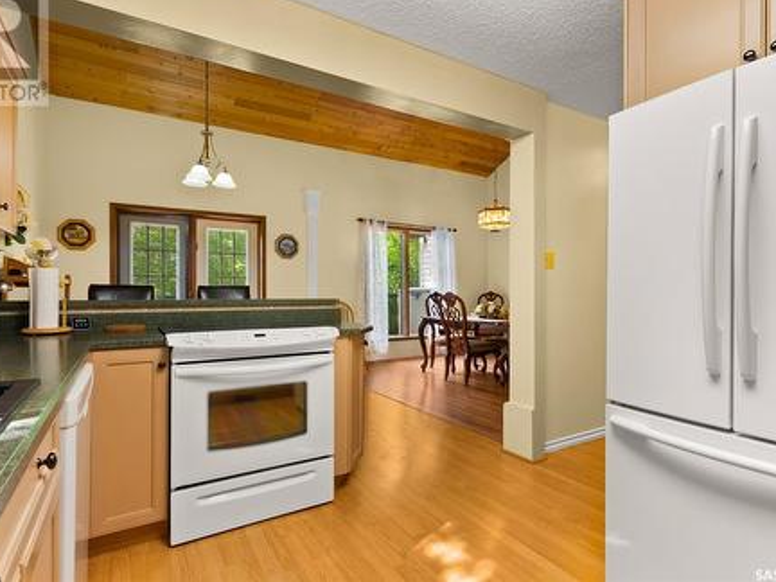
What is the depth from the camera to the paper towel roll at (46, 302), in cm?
193.6
